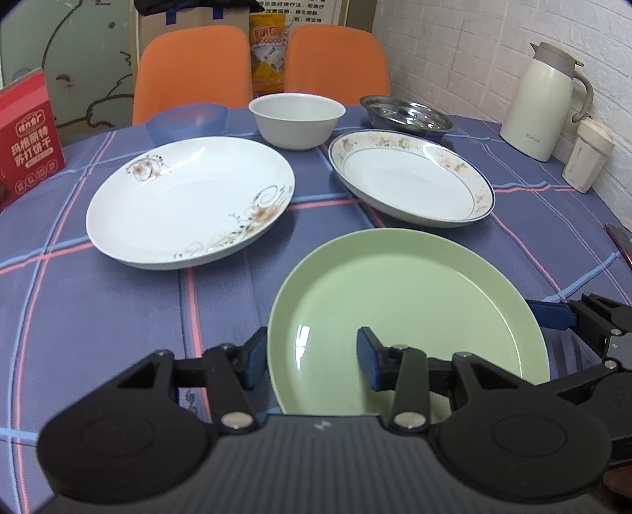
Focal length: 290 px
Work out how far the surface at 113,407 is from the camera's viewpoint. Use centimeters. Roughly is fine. 5 cm
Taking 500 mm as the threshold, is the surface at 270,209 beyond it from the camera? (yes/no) no
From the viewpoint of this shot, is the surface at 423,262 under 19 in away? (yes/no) yes
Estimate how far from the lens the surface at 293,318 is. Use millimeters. 167 mm
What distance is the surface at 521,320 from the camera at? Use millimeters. 171 mm
